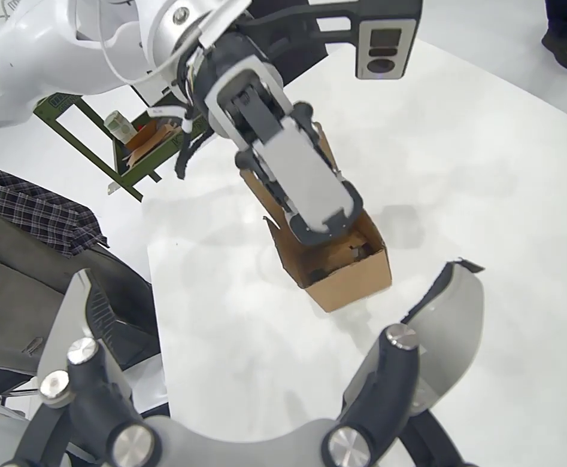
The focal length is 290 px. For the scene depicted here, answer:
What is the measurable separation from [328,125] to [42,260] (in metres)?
0.680

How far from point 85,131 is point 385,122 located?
3.001 m

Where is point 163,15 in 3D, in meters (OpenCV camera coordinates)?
(-0.071, -0.130, 0.163)

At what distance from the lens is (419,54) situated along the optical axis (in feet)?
1.566

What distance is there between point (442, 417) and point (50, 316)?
747mm

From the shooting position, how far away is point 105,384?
6.4 cm

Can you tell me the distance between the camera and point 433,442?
7.7cm

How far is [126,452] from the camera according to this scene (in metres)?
0.049

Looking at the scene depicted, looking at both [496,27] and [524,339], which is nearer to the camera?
[524,339]

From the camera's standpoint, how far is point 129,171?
0.973 meters

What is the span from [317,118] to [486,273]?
1.132 ft

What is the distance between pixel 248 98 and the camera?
0.497 feet

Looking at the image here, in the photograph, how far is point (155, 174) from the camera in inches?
53.91

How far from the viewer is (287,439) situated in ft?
0.190

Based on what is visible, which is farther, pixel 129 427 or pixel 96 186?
pixel 96 186

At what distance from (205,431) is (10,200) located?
1.953ft

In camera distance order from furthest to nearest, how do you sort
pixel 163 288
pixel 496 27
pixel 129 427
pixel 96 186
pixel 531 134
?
pixel 96 186, pixel 496 27, pixel 163 288, pixel 531 134, pixel 129 427

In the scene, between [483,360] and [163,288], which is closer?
[483,360]

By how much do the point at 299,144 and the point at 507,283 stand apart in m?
0.266

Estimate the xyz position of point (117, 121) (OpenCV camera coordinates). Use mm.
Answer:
(-645, -438, 1045)

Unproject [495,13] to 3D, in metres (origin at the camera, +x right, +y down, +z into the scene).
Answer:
(0.981, -1.020, 1.337)

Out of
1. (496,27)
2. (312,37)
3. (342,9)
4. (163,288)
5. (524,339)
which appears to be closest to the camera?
(342,9)

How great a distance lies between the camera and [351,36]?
0.596 feet
